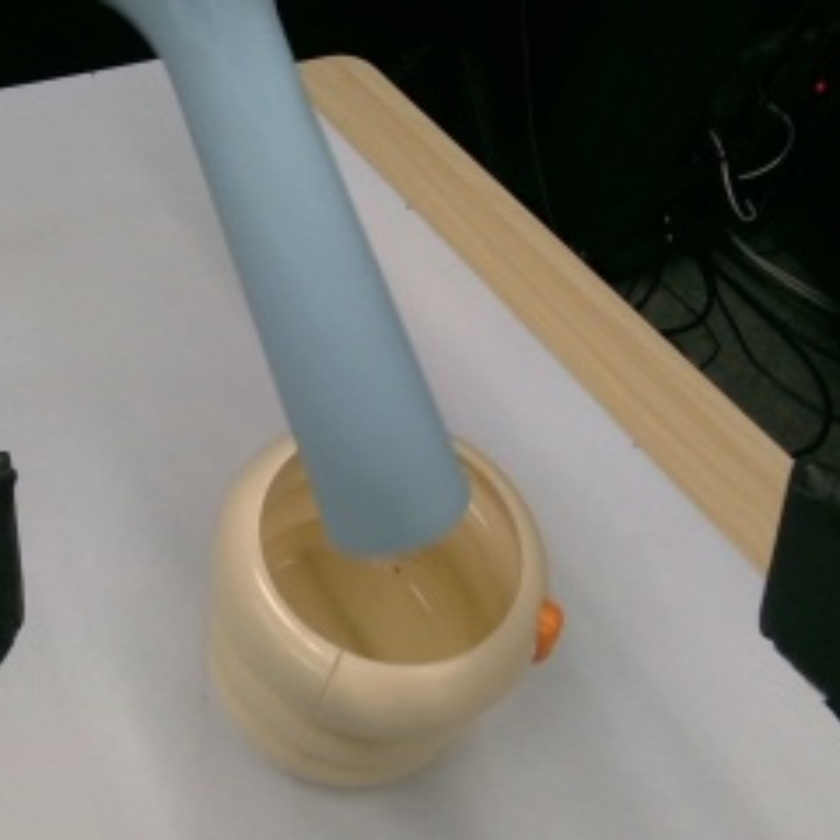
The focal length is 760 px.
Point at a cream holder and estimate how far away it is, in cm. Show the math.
Pixel: (334, 691)
Endpoints: (215, 610), (561, 617)
Size in the image = √((561 − 215)² + (617 − 610)²) = 346 px
True size ≈ 10.0 cm
Depth = focal length × true size ÷ size in the image = 760 × 10.0 ÷ 346 = 22.0 cm
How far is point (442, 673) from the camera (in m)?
0.200
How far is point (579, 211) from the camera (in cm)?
141.1
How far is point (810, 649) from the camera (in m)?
0.074
